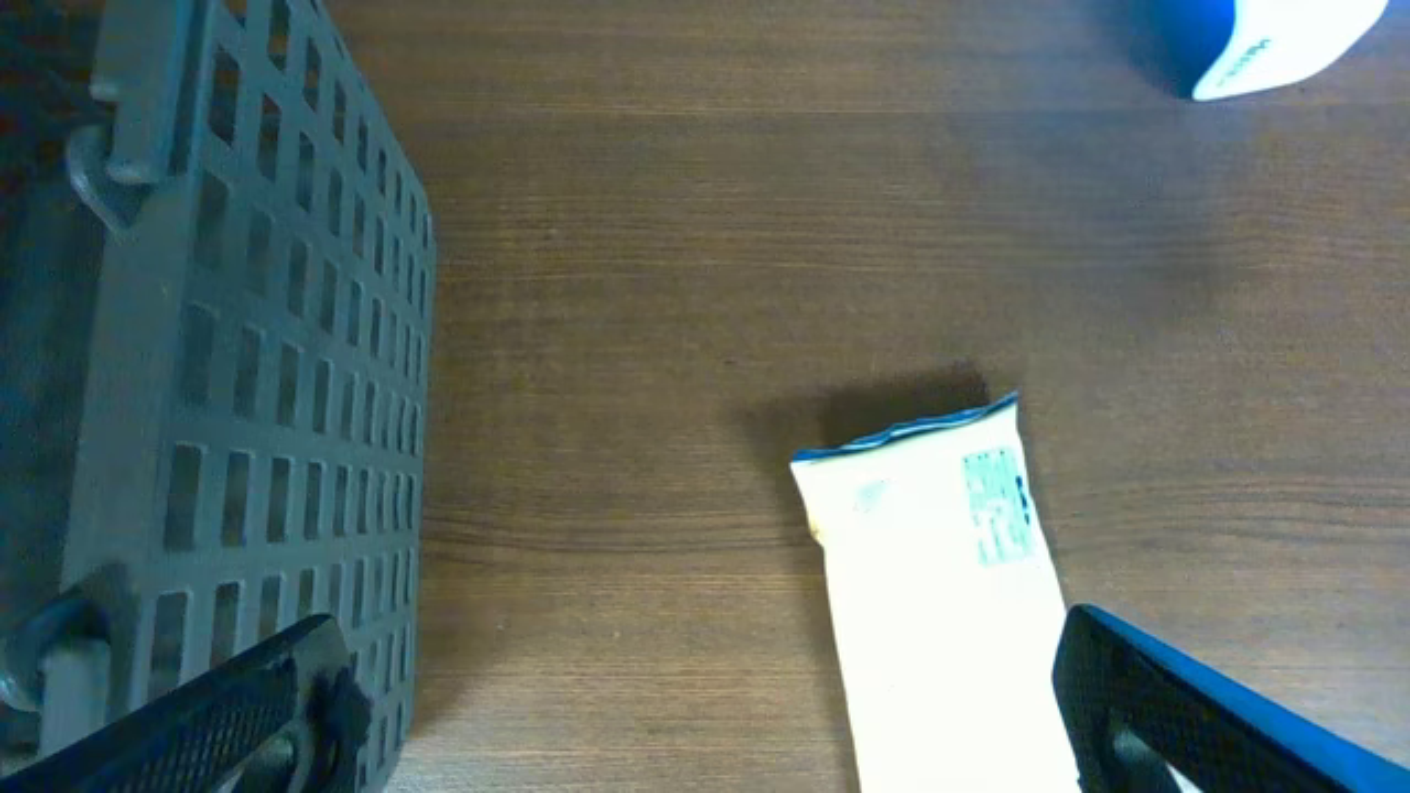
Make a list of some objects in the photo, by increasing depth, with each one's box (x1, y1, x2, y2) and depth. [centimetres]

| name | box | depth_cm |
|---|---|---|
| gray plastic basket | [59, 0, 434, 789] | 21.5 |
| white plastic packet | [791, 397, 1077, 793] | 37.5 |

